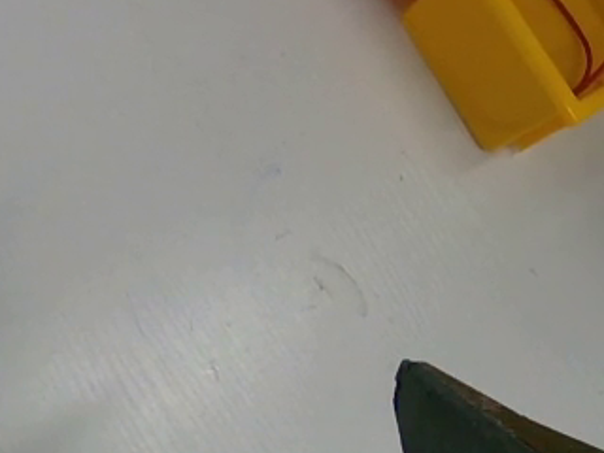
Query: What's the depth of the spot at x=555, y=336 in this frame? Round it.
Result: 47cm
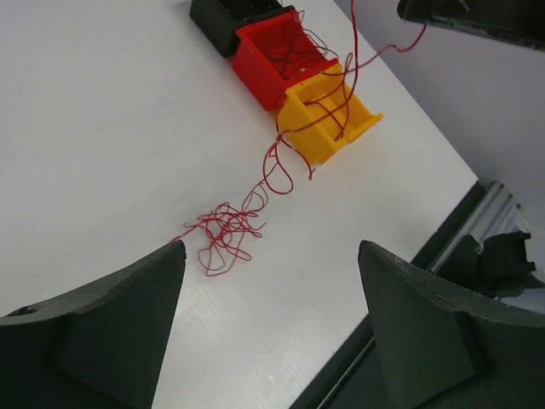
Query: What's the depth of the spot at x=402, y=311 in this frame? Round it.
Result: 10cm
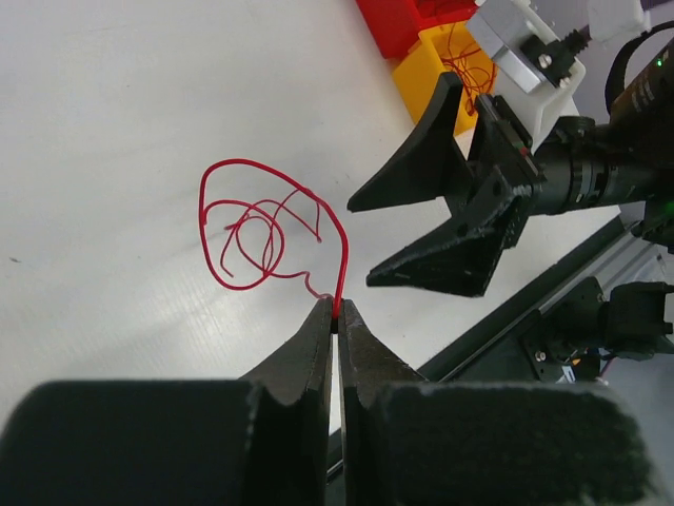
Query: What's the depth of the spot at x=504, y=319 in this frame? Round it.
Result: 55cm
